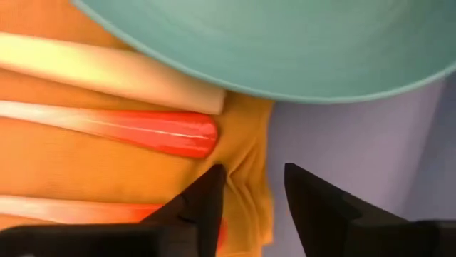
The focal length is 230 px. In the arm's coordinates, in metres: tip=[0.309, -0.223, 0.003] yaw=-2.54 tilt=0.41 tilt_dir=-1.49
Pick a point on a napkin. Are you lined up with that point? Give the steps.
Napkin: pixel (242, 143)
Going straight down, the gripper lands at: (251, 171)
Offset right in the image ≈ -0.005 m
Offset up in the image ≈ 0.013 m
Image right, in the arm's axes = (cos(yaw), sin(yaw)) = (cos(-2.54), sin(-2.54)) = (-0.824, -0.566)
Image up, in the arm's axes = (-sin(yaw), cos(yaw)) = (0.566, -0.824)
Move = offset right · image right + offset up · image up = -0.005 · (-0.824, -0.566) + 0.013 · (0.566, -0.824) = (0.011, -0.008) m
Goal = tip + move = (0.309, -0.223) + (0.011, -0.008) = (0.320, -0.231) m
Length of the move = √(0.011² + (-0.008)²) = 0.014 m
Lined up (within 0.02 m)? 0.014 < 0.02, so yes
